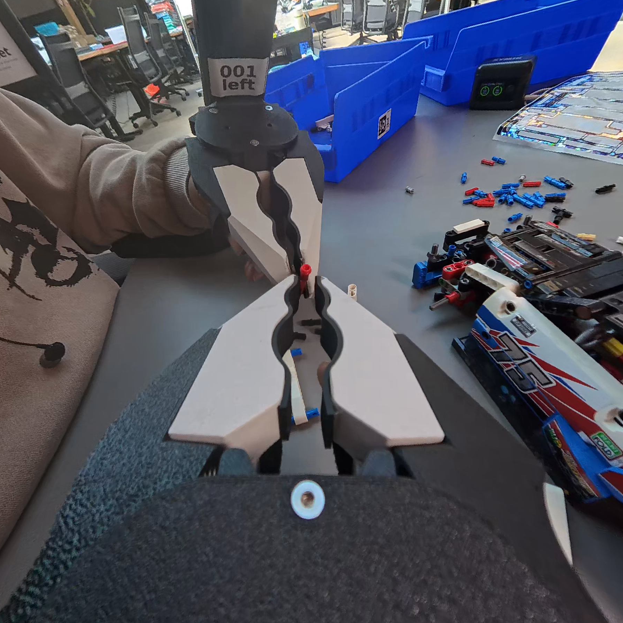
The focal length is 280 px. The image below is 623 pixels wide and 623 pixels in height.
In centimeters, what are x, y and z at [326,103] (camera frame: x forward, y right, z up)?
(55.8, 3.1, 42.6)

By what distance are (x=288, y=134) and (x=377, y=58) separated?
17.31 inches

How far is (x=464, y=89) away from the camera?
475 millimetres

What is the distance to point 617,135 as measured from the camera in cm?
31.3

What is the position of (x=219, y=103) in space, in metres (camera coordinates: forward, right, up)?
(0.199, -0.067, 0.153)

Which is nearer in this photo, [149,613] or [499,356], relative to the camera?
[149,613]

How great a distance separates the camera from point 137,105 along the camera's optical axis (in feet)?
13.068

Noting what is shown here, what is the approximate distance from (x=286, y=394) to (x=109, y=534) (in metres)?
0.041

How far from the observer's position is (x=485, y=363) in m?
0.180

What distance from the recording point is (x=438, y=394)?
75 millimetres

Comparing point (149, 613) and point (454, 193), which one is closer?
point (149, 613)

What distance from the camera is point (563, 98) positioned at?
37.6 centimetres

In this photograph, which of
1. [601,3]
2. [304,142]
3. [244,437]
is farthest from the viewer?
[601,3]

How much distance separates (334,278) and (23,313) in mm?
256

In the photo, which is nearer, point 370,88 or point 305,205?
point 305,205

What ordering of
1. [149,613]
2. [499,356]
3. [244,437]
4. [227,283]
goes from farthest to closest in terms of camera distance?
[227,283] > [499,356] > [244,437] > [149,613]

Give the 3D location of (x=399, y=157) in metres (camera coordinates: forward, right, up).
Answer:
(0.401, 0.127, 0.226)

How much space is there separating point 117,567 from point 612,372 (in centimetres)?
21.9

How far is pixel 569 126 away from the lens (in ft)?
1.114

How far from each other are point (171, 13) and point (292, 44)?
11.475ft

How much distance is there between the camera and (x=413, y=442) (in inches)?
2.53

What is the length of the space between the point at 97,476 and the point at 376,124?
47.4cm

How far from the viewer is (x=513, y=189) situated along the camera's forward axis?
11.54 inches
